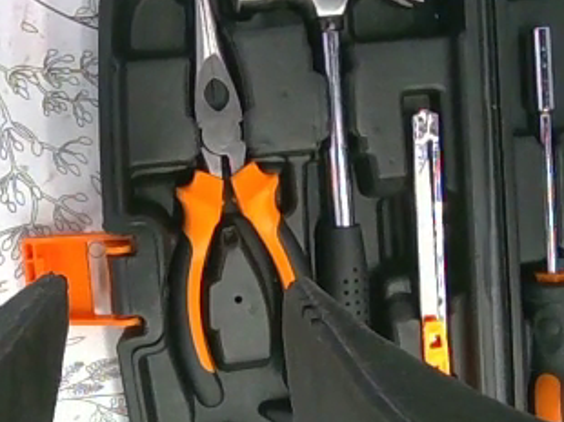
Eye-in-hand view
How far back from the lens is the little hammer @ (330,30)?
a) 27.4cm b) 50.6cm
a
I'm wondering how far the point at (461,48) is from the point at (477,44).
0.6cm
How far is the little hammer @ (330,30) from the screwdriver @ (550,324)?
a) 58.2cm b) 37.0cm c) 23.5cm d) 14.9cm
d
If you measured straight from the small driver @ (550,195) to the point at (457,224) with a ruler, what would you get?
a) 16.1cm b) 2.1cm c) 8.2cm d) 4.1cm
d
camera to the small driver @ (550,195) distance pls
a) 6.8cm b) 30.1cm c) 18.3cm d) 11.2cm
b
